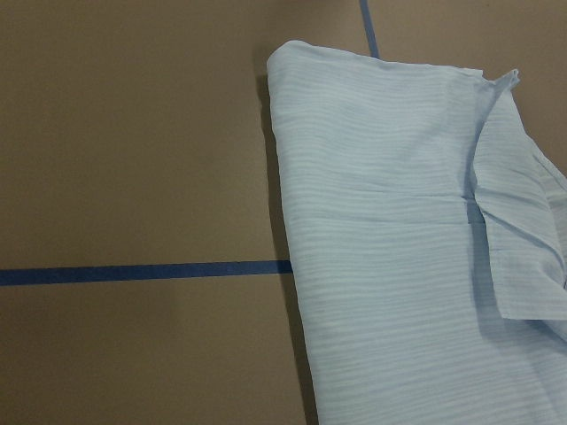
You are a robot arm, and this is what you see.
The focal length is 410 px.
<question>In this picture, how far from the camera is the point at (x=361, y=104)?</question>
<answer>Around 14.8 in.</answer>
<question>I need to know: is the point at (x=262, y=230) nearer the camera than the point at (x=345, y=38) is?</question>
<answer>yes</answer>
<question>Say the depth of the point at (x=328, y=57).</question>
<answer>Depth: 14.6 in.</answer>
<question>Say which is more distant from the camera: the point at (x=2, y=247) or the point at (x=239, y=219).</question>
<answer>The point at (x=239, y=219).</answer>
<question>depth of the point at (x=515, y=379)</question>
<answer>Around 12.8 in.</answer>
